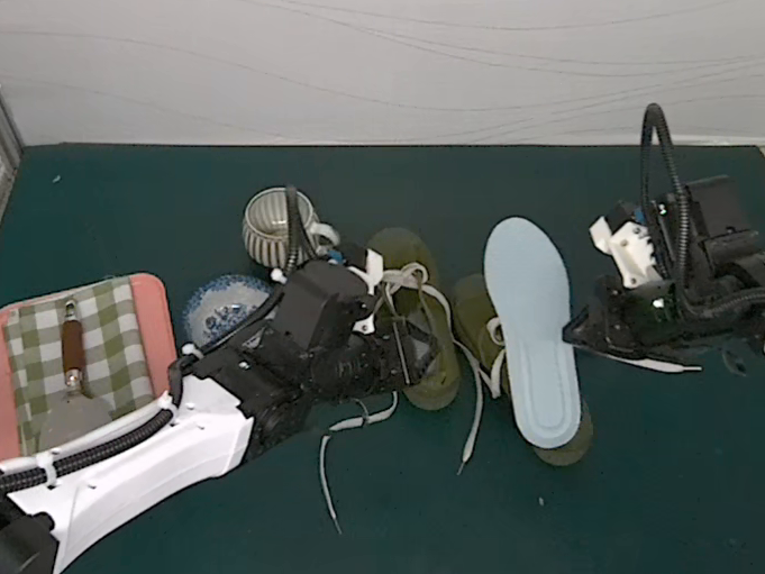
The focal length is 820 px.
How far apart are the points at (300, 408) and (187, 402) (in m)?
0.101
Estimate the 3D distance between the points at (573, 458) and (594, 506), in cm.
5.3
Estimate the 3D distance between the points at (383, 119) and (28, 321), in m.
0.563
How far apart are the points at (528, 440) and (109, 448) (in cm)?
44.1
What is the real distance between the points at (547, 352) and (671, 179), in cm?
24.0
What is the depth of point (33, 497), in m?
0.466
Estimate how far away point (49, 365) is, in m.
0.996
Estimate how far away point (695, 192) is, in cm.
65.8
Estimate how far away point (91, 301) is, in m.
1.048
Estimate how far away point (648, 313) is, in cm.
71.4
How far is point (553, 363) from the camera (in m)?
0.826
